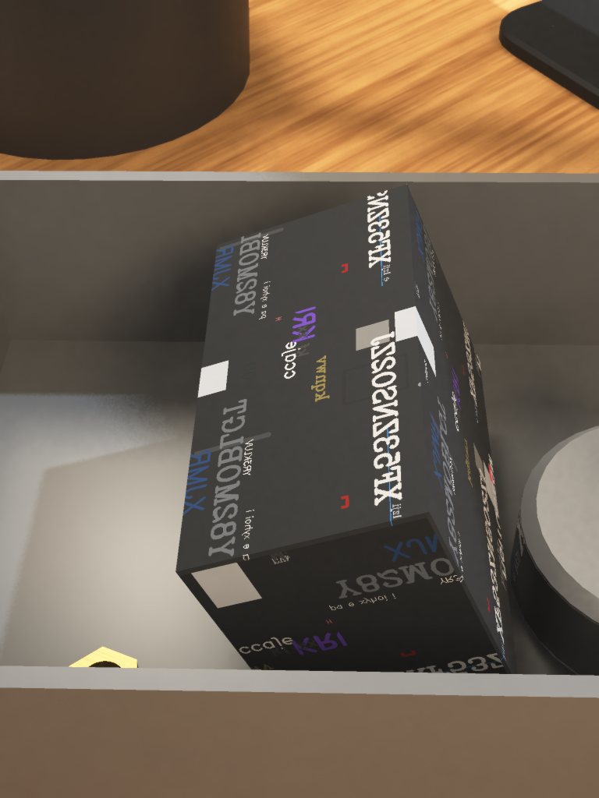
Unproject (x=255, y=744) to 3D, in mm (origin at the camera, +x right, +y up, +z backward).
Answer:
(-10, -79, -269)

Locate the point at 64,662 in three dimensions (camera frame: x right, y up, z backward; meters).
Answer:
(-0.069, -0.077, -0.344)

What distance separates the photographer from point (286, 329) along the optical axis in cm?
32.5

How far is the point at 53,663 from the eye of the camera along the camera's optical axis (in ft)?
1.127

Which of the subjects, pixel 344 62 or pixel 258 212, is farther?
pixel 344 62

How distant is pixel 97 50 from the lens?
1.651 feet

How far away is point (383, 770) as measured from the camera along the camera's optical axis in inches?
10.87

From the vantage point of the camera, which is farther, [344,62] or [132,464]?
[344,62]

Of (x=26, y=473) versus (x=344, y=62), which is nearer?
(x=26, y=473)

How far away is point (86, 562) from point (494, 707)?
15.9cm

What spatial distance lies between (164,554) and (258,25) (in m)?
0.361

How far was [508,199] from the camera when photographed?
15.56 inches

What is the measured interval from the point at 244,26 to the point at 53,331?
0.680 feet

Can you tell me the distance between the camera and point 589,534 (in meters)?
0.331

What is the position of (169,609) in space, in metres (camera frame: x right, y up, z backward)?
(-0.039, -0.064, -0.357)

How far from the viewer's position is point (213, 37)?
21.06 inches

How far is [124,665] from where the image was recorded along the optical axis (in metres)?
0.331

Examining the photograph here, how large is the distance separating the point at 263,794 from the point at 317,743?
28mm

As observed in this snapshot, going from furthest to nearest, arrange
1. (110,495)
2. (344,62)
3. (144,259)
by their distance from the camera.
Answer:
1. (344,62)
2. (144,259)
3. (110,495)

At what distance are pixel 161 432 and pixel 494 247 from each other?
0.132m

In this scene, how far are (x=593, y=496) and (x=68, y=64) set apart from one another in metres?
0.301

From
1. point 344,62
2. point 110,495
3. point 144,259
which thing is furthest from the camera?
point 344,62

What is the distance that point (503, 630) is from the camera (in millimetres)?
309
